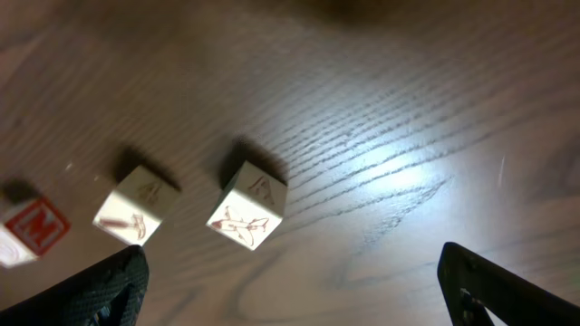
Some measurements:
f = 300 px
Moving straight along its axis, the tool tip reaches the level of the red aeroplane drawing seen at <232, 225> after five centimetres.
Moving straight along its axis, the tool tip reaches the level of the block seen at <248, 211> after five centimetres.
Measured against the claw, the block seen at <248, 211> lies left.
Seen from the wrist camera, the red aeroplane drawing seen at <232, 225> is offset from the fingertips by three centimetres to the left.
